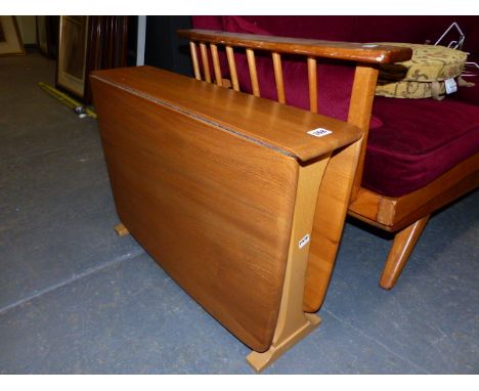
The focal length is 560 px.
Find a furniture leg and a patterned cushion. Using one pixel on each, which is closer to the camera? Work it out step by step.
Furniture leg: at (296, 271), depth ≈ 148.0 cm
Patterned cushion: at (421, 72), depth ≈ 182.1 cm
Compare the depths: 148.0 < 182.1
Closer to the camera: furniture leg
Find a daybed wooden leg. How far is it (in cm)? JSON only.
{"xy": [401, 253], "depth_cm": 185.4}
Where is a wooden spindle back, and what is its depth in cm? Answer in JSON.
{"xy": [311, 54], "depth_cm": 138.5}
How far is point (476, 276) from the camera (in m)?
1.937
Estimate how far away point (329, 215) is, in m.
1.449
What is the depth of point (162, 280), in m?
1.911
